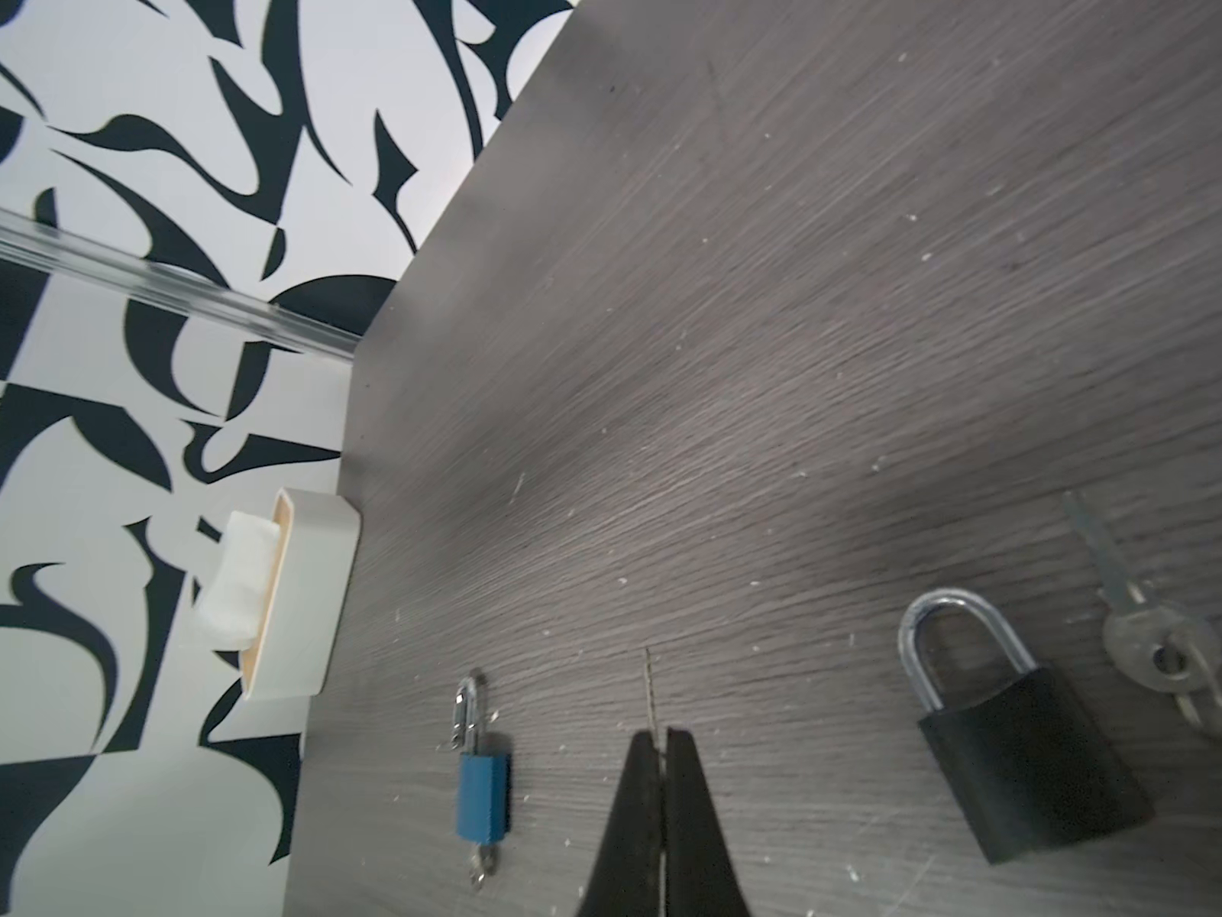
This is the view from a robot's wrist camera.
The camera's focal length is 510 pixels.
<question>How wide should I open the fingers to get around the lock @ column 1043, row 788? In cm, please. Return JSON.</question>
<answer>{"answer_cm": 3.1}</answer>
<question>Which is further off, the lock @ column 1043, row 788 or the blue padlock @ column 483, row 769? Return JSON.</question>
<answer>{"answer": "blue padlock"}</answer>
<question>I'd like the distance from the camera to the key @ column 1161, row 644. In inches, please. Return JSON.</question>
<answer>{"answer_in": 4.0}</answer>
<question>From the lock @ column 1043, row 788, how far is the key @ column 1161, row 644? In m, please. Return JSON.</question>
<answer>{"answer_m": 0.036}</answer>
